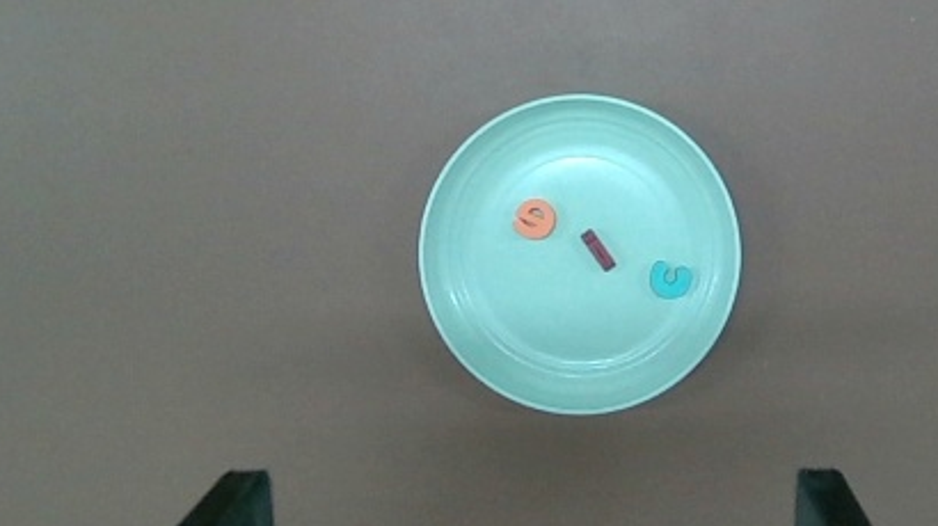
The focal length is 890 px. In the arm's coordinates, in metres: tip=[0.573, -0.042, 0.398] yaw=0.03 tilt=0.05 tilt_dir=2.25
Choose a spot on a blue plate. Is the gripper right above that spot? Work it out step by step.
Blue plate: at (568, 337)
Where the gripper would land: (598, 222)
Error right in the picture: about -0.019 m
Error up in the picture: about -0.073 m
Picture right, in the arm's axes = (cos(yaw), sin(yaw)) = (cos(0.03), sin(0.03)) = (1.000, 0.030)
Picture up, in the arm's axes = (-sin(yaw), cos(yaw)) = (-0.030, 1.000)
Move = error right * picture right + error up * picture up = -0.019 * (1.000, 0.030) + (-0.073) * (-0.030, 1.000) = (-0.017, -0.074) m
New position = tip + move = (0.573, -0.042) + (-0.017, -0.074) = (0.556, -0.116) m
Length of the move = sqrt((-0.017)^2 + (-0.074)^2) = 0.076 m
Lined up (within 0.02 m)? 0.076 >= 0.02, so no
